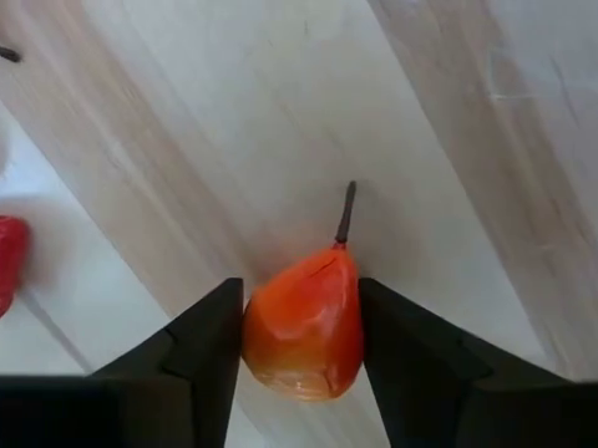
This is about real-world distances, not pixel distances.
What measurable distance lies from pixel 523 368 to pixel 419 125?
0.175ft

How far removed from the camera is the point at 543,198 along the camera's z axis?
0.318 feet

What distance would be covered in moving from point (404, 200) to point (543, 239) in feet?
0.11

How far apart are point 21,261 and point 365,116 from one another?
0.11 m

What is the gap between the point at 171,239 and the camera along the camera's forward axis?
0.364 feet

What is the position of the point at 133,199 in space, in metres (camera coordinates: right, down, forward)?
(-0.045, -0.007, 0.107)

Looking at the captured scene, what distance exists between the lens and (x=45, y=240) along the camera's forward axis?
0.379 ft

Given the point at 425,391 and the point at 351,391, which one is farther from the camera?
the point at 351,391

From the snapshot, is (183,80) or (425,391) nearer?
(425,391)

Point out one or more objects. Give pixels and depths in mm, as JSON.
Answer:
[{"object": "orange-red pear-shaped toy fruit", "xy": [303, 326], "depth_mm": 90}]

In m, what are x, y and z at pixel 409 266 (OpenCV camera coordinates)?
(0.028, 0.011, 0.107)

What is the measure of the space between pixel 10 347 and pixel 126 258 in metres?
0.07

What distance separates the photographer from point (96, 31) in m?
0.09

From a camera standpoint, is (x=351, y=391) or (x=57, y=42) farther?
(x=351, y=391)

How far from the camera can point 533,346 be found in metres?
0.11

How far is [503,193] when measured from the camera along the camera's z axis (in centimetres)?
9.7

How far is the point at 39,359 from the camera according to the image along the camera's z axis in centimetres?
13.5

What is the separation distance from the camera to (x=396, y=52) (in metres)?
0.09
